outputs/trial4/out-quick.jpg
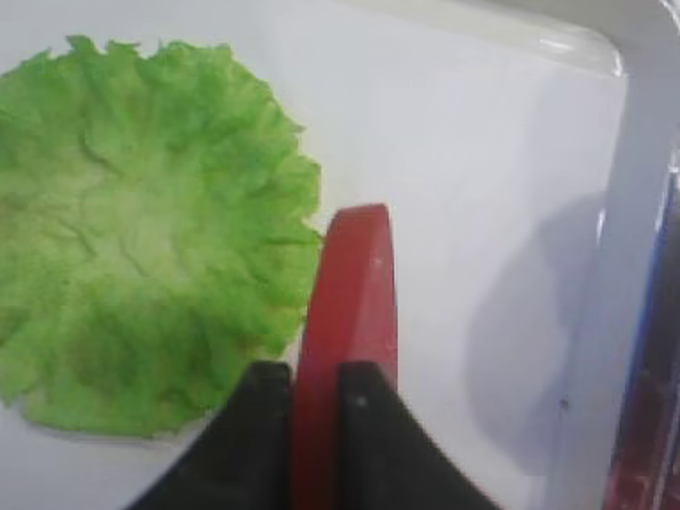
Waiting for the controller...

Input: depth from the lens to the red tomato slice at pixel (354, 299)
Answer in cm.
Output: 12.9 centimetres
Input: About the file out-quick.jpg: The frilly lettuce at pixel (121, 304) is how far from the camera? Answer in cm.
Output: 25.1 centimetres
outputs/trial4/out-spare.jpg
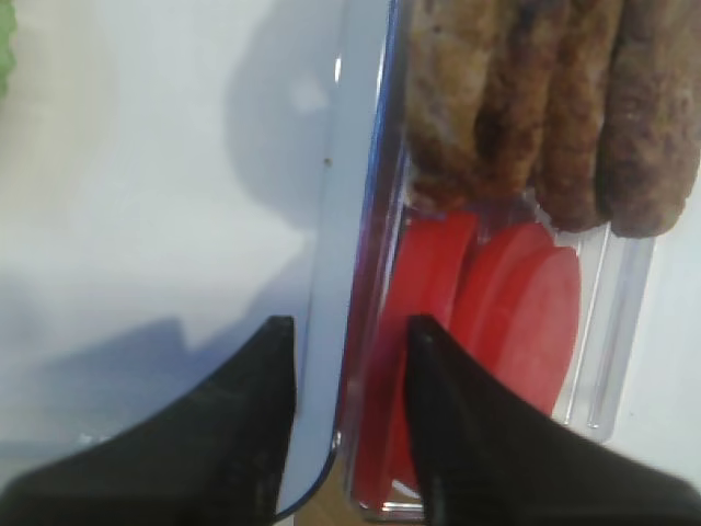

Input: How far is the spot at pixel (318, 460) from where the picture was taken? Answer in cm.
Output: 19.0 centimetres
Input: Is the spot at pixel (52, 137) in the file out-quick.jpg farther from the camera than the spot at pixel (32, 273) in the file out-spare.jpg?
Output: yes
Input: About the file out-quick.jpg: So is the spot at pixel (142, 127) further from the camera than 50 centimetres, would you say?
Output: no
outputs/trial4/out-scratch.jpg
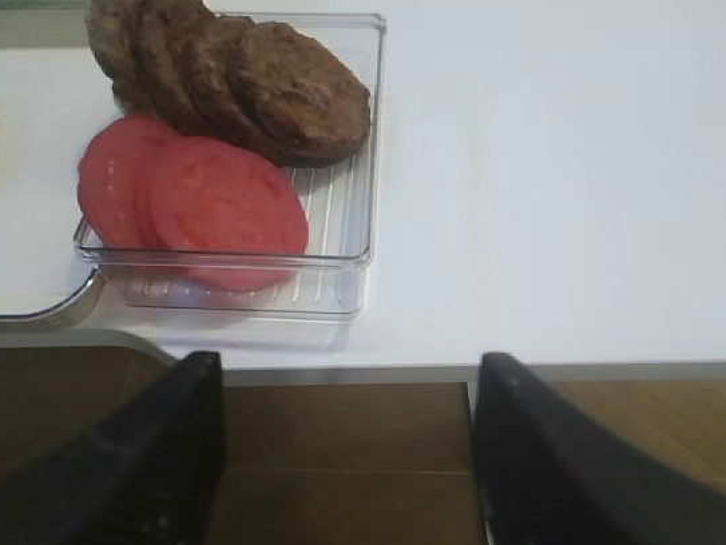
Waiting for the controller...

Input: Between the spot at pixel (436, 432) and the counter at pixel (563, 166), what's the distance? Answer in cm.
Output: 83.9 centimetres
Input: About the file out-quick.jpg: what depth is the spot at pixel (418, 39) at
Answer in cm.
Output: 29.0 centimetres
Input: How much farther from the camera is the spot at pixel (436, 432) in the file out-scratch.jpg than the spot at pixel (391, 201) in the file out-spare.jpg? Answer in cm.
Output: 100.3 centimetres
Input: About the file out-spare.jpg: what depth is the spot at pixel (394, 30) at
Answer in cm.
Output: 15.9 centimetres
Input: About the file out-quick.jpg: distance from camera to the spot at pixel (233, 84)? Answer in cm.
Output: 25.9 centimetres
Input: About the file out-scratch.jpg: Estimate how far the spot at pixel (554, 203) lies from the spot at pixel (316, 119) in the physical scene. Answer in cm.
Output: 14.1 centimetres
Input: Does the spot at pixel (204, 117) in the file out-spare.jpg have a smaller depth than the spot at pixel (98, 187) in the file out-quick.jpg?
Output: yes
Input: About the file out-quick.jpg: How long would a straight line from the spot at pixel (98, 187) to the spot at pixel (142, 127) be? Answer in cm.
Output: 2.2 centimetres
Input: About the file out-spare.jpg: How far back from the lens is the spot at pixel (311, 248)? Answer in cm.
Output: 18.4 centimetres
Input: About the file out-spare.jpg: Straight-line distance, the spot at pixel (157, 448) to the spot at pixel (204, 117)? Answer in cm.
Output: 12.7 centimetres
